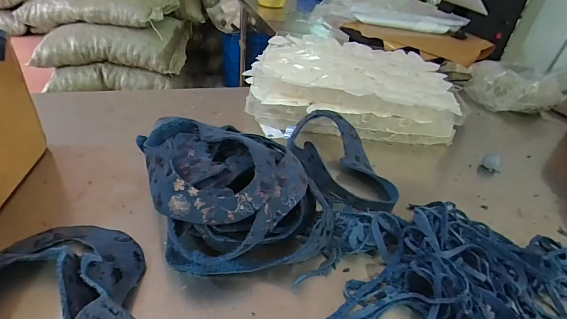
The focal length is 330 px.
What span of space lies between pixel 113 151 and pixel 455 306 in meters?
0.60

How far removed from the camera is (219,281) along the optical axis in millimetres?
403

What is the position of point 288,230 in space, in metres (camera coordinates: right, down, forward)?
(0.006, 0.093, 0.431)

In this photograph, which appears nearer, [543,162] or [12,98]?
[12,98]

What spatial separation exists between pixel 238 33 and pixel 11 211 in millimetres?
2364

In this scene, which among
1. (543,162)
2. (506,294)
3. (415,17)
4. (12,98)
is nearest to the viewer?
(506,294)

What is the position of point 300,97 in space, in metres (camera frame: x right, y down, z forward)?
(0.037, -0.134, 0.709)

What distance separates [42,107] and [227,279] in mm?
559

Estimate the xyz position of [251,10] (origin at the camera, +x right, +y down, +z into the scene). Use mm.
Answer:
(-249, -1151, 2540)

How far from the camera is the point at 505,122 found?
41.28 inches

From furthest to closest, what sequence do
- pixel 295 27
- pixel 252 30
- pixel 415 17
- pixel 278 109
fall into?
pixel 252 30, pixel 295 27, pixel 415 17, pixel 278 109

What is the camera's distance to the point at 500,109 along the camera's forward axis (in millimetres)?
947

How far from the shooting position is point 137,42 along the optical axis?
85.92 inches

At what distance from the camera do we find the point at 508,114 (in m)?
1.04

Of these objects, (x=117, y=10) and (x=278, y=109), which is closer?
(x=278, y=109)

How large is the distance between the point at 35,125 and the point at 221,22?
7.209 ft

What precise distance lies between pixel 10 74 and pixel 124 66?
207.5 centimetres

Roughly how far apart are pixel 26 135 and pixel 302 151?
1.487ft

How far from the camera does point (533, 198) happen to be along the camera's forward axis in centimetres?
61.5

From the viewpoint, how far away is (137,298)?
38.1 centimetres

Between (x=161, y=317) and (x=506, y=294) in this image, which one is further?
(x=506, y=294)

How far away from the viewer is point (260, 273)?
1.397ft

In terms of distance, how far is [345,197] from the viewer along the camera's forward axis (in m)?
0.55
